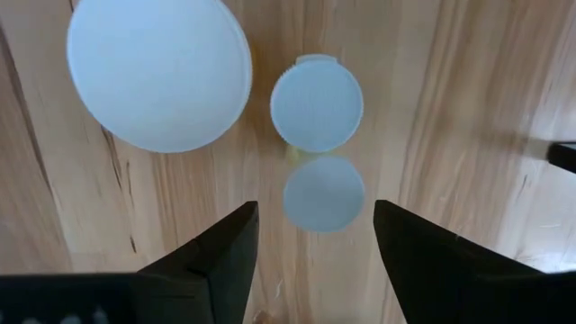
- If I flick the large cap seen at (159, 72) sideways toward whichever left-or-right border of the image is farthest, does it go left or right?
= right
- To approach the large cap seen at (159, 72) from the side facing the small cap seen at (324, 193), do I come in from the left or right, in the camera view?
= right
